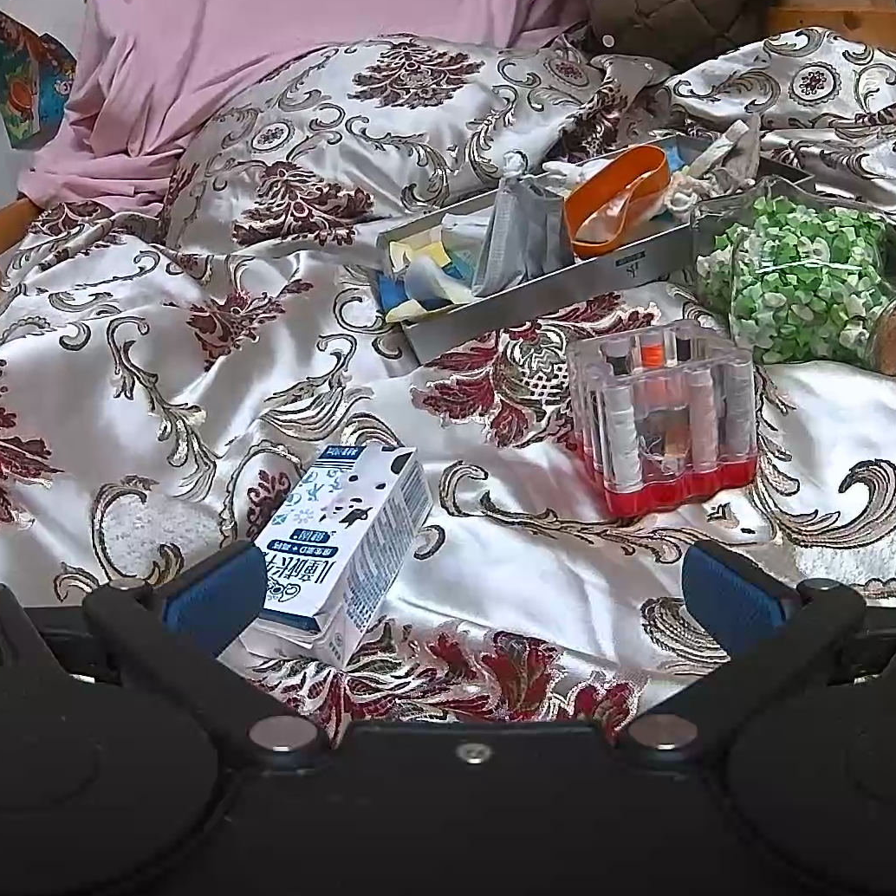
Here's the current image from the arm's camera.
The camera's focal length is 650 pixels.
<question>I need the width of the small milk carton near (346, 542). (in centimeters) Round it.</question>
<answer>6cm</answer>
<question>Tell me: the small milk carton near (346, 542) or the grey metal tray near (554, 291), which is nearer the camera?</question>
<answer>the small milk carton</answer>
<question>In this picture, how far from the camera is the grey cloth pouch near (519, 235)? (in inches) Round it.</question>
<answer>17in</answer>
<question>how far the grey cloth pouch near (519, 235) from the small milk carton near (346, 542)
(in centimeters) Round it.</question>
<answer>26cm</answer>
